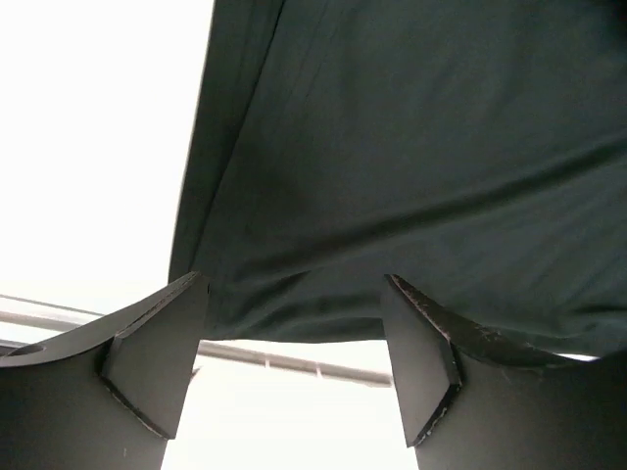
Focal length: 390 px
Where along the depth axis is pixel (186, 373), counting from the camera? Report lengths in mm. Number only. 126
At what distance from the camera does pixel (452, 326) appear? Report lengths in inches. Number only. 3.6
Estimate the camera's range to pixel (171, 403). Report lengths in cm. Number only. 11.2
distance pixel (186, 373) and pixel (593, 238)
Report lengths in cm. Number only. 26.9
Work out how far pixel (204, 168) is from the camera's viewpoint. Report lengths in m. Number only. 0.169
